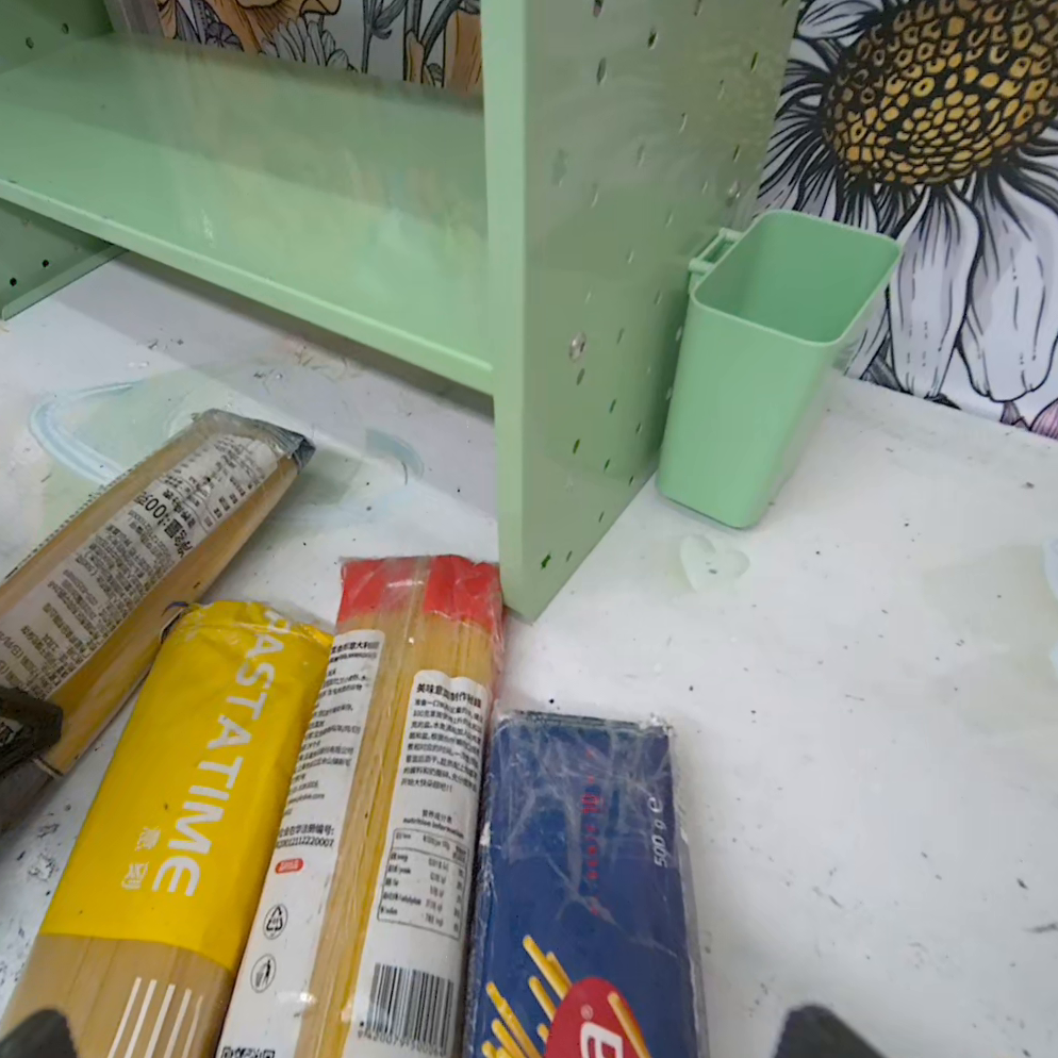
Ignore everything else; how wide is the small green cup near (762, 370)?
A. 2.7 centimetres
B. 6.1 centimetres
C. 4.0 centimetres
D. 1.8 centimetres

B. 6.1 centimetres

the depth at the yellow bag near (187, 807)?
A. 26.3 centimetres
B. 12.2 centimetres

A. 26.3 centimetres

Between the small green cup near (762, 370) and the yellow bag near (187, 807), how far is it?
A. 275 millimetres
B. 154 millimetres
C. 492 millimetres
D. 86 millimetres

A. 275 millimetres

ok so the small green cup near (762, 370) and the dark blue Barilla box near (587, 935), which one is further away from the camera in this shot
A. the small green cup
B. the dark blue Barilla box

A. the small green cup

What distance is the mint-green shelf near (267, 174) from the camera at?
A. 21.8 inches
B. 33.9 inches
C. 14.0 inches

C. 14.0 inches

